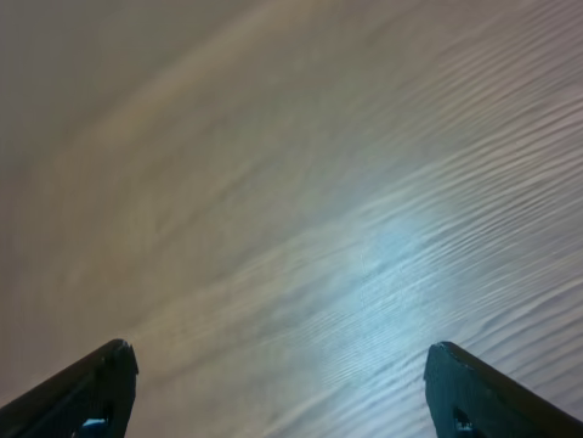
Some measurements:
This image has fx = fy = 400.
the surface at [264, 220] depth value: 477 mm
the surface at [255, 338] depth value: 439 mm
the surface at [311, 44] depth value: 529 mm
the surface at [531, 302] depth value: 362 mm
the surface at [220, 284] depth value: 473 mm
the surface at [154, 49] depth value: 603 mm
